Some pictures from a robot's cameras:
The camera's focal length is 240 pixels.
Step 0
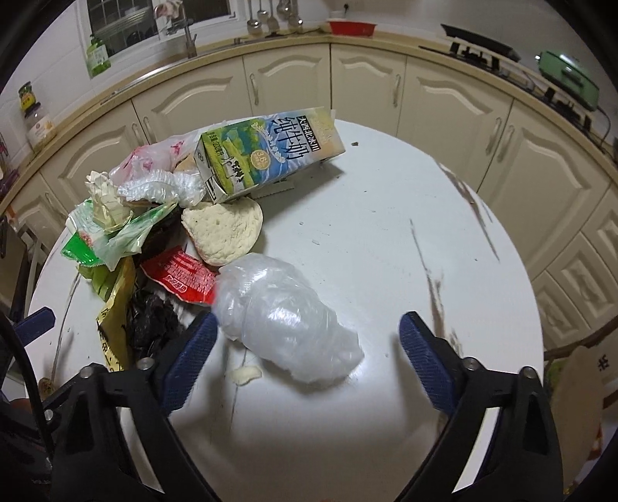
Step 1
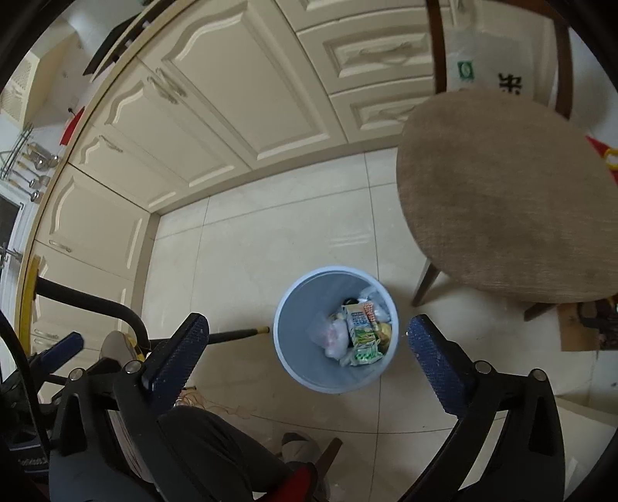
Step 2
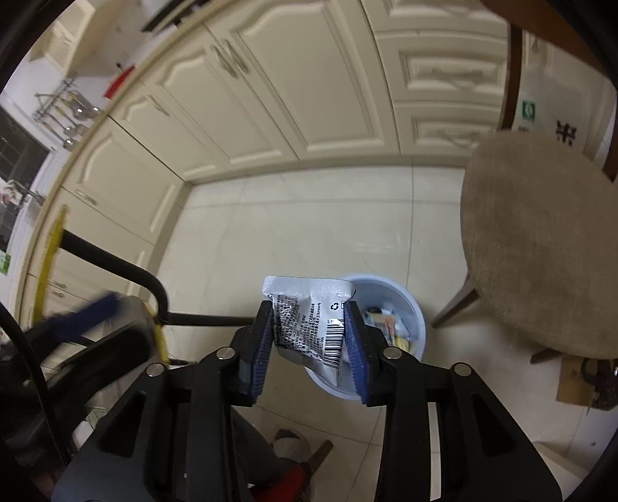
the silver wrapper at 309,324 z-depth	122 millimeters
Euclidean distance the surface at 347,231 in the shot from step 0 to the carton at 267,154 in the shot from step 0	82 millimeters
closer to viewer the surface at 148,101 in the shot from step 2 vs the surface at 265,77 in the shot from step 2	the surface at 265,77 in the shot from step 2
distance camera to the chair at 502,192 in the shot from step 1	211 millimeters
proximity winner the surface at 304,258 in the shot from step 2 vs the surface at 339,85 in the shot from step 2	the surface at 339,85 in the shot from step 2
